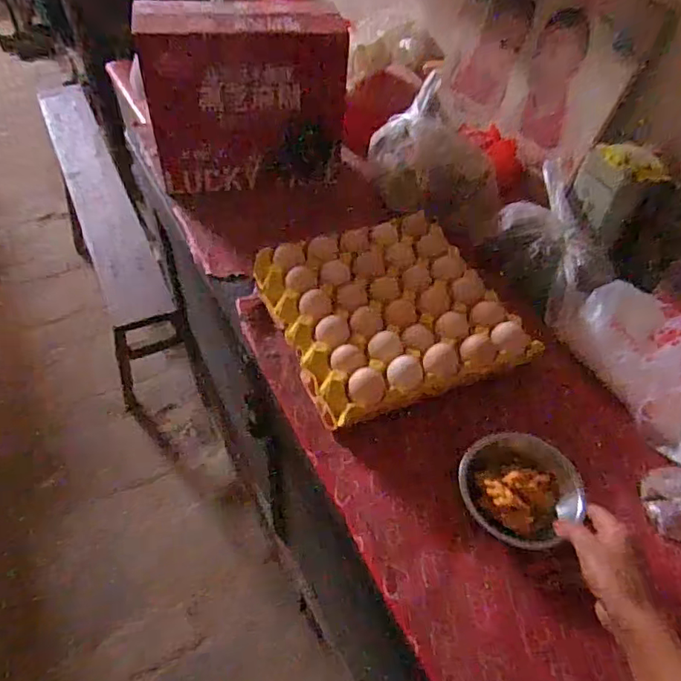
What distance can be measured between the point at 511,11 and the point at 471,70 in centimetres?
11.6

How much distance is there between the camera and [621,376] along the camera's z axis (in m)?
0.64

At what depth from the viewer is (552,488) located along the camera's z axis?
1.824ft

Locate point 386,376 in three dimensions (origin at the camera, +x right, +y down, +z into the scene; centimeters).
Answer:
(5.4, 4.6, 59.7)

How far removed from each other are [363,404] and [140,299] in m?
1.03

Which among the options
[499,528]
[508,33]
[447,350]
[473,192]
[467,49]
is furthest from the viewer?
[467,49]

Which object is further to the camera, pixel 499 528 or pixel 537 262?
pixel 537 262

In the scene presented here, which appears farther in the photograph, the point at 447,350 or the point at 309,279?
the point at 309,279

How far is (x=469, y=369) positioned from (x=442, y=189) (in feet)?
1.10

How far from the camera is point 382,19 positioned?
124.5 cm

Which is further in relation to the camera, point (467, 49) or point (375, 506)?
point (467, 49)

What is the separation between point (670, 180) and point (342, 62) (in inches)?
19.02

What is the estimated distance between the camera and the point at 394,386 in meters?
0.59

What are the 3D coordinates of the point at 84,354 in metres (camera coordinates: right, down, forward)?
(-0.723, 0.053, 1.486)

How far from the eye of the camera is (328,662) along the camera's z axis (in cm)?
57.4

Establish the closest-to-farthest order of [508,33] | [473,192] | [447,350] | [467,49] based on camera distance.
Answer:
[447,350], [473,192], [508,33], [467,49]

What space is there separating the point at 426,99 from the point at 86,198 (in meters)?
1.11

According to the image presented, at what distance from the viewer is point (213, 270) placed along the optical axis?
780mm

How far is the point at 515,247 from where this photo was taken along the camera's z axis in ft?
2.50

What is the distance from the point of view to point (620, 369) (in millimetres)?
645

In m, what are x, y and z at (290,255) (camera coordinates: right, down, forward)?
(-0.067, -0.109, 0.731)

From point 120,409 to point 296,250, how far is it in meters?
1.03

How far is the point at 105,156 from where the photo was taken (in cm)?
165.0
